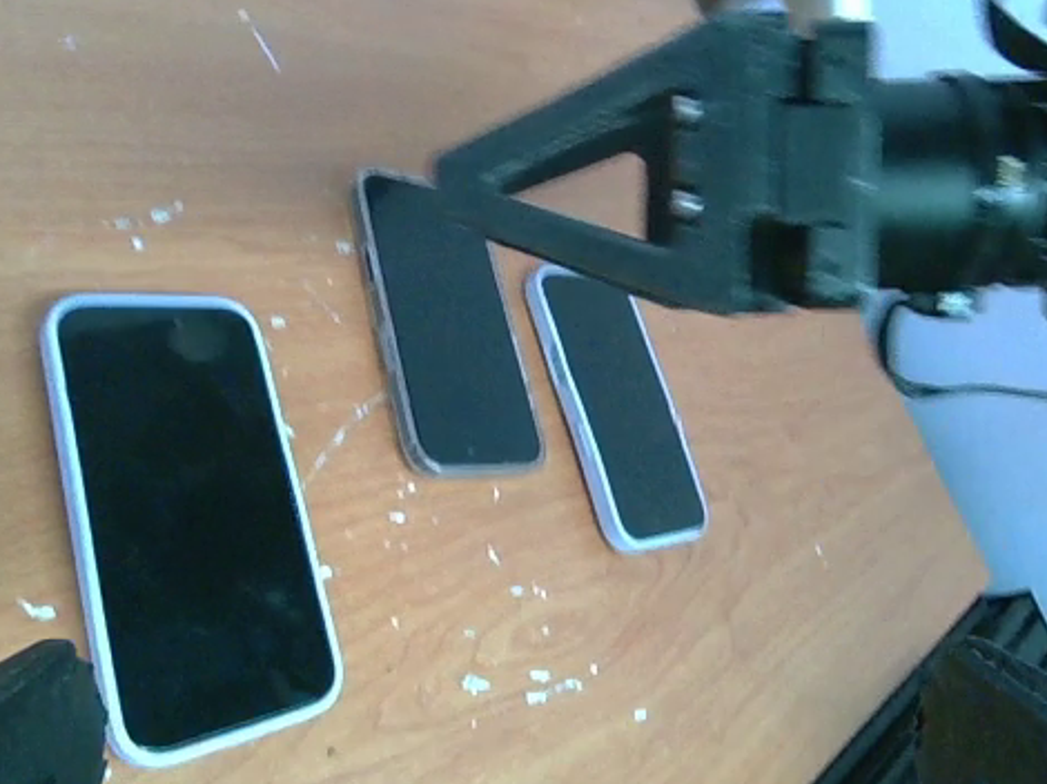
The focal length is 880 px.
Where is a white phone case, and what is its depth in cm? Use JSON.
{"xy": [143, 756], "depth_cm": 24.7}
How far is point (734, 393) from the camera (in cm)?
54.6
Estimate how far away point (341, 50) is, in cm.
44.2
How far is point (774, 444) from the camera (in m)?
0.551
